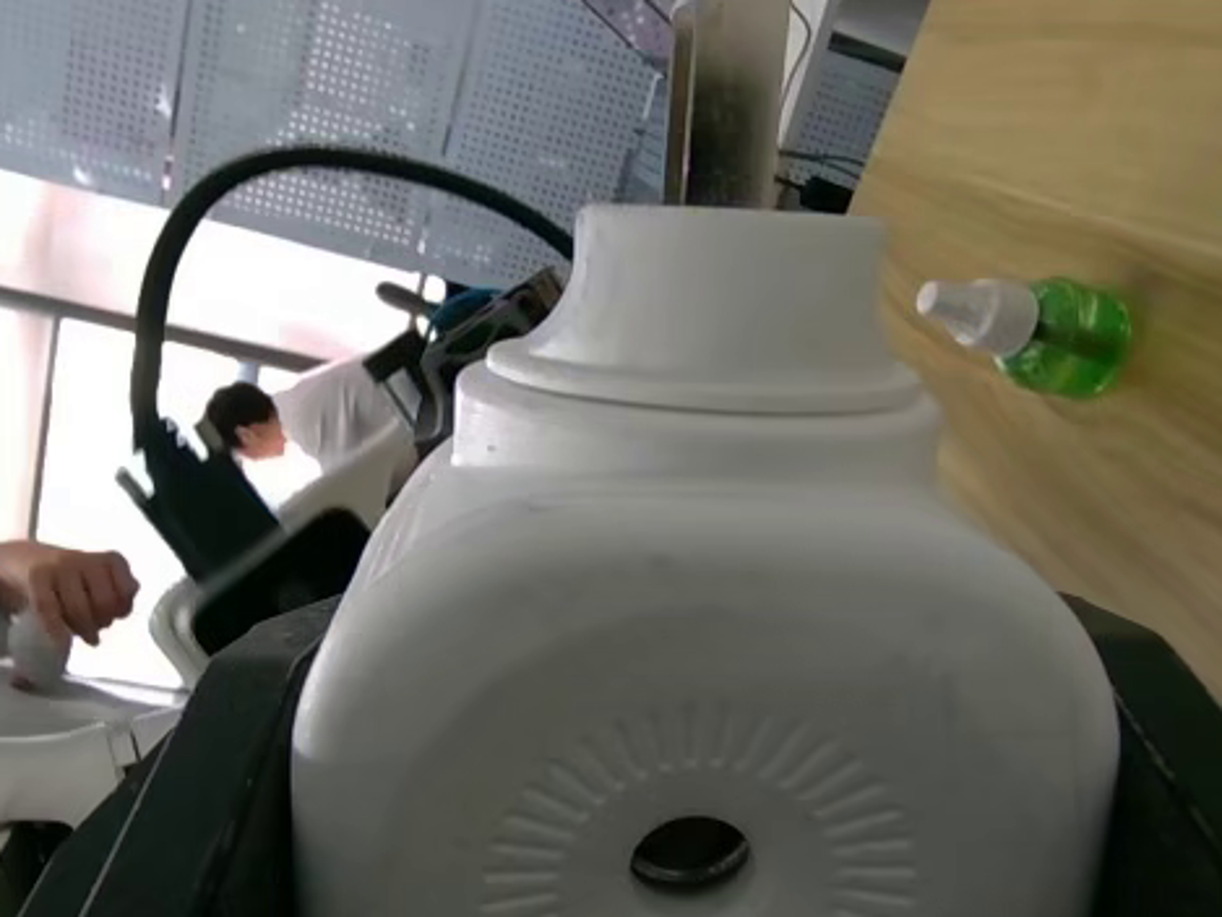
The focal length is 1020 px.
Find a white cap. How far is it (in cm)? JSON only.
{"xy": [991, 313], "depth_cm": 39.0}
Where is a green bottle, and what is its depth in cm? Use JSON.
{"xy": [1059, 332], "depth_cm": 39.1}
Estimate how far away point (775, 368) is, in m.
0.067
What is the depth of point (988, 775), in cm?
6.6
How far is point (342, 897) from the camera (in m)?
0.066
